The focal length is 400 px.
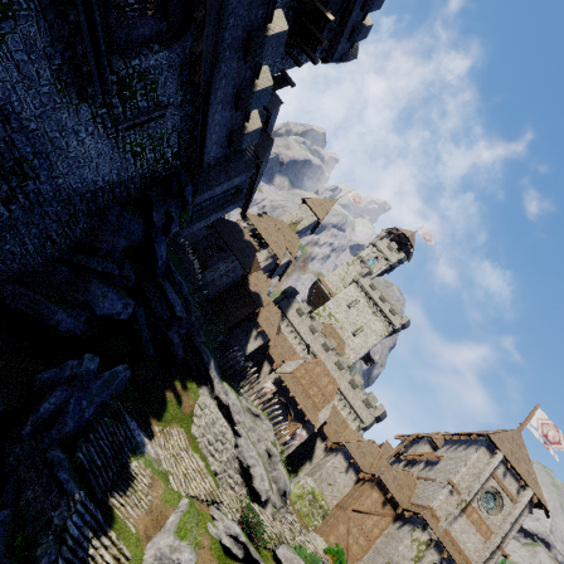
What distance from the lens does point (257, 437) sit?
3015 cm

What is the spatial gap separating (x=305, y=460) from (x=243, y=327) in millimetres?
13832

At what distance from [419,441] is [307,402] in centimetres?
1528

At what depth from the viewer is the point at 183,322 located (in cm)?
2677

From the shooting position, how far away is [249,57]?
632 inches

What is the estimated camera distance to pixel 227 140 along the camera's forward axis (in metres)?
21.2

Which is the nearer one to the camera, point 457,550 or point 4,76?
point 4,76

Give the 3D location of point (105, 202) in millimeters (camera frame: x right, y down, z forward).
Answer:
(-8755, -4041, 19576)

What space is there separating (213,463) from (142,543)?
33.5 ft

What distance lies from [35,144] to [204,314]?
23733 mm

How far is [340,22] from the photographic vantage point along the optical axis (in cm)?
2795

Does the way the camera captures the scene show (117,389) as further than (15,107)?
Yes

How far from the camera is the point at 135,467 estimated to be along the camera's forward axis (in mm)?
20687

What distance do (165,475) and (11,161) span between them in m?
17.0

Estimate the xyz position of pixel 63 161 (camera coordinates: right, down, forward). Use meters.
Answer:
(-8.84, -4.92, 15.81)

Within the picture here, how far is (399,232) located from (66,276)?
65135 millimetres

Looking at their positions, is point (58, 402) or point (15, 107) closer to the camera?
point (15, 107)

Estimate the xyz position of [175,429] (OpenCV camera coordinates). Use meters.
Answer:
(-6.76, 9.19, 26.78)

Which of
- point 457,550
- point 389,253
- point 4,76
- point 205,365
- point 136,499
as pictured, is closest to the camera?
point 4,76

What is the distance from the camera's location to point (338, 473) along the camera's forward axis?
38.4 metres

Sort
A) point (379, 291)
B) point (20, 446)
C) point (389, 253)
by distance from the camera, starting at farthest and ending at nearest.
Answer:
point (389, 253) → point (379, 291) → point (20, 446)

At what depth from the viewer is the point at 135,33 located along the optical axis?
13050mm

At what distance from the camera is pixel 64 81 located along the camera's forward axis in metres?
12.7
